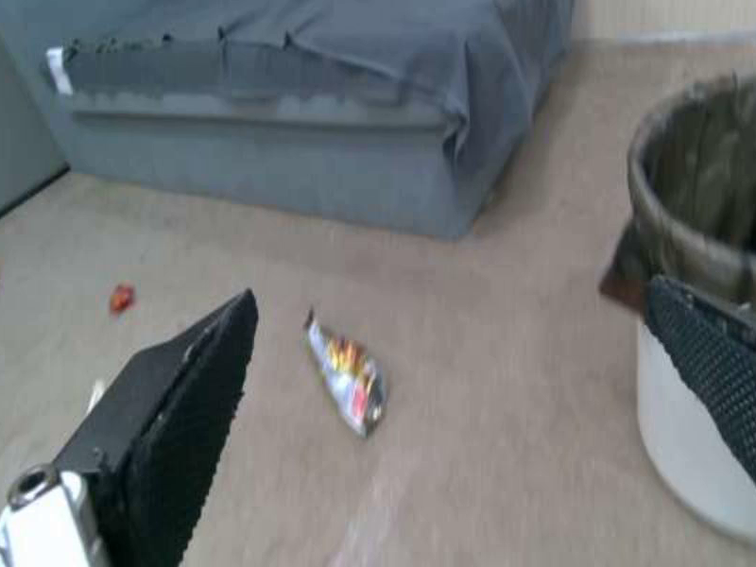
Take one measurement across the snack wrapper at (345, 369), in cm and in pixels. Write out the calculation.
Physical size: about 7.0 cm
Opposite edges: (324, 380), (371, 356)
Apparent size = sqrt((371 - 324)^2 + (380 - 356)^2) = 53 px
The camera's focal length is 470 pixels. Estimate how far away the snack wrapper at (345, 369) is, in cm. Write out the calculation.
Depth = focal length * physical size / apparent size = 470 * 7.0 / 53 = 62.1 cm
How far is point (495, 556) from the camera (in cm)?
45.8
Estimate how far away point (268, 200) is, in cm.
104.7
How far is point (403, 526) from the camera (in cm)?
49.6
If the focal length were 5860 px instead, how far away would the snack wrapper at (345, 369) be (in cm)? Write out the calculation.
Depth = focal length * physical size / apparent size = 5860 * 7.0 / 53 = 774.0 cm
